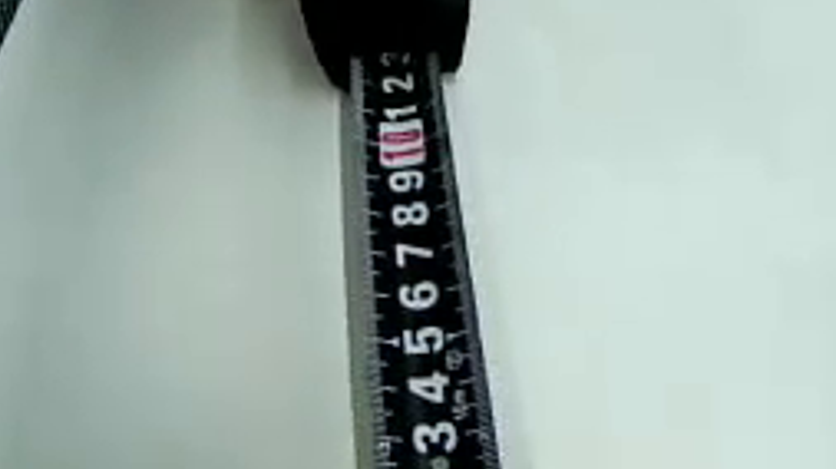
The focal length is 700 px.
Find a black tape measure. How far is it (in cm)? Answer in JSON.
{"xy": [421, 351], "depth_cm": 13.6}
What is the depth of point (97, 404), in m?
0.143
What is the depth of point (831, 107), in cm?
17.5
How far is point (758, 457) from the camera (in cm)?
12.5
